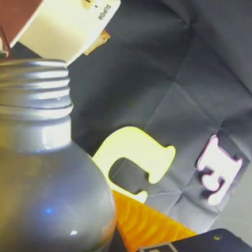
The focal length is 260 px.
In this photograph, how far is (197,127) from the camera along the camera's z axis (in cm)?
101.6

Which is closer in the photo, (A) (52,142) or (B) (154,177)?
(A) (52,142)

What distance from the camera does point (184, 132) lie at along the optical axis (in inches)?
38.53

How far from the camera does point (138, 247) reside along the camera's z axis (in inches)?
3.58

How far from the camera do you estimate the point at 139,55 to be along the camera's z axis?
851mm

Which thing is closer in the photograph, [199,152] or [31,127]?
[31,127]

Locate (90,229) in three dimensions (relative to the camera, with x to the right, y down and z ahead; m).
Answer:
(-0.009, 0.042, 0.086)

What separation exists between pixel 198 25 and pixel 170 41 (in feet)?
0.574

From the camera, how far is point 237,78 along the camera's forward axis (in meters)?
1.170

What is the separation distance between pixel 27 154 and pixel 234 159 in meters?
1.263

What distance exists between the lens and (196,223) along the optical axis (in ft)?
3.616

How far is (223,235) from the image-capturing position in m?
0.093

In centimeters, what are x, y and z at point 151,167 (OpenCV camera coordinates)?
(9.7, 16.6, 90.5)

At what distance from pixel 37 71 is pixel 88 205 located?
56 millimetres

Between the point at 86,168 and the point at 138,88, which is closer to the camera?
the point at 86,168

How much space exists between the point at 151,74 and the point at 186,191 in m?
0.545

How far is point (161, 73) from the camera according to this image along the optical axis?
0.902m
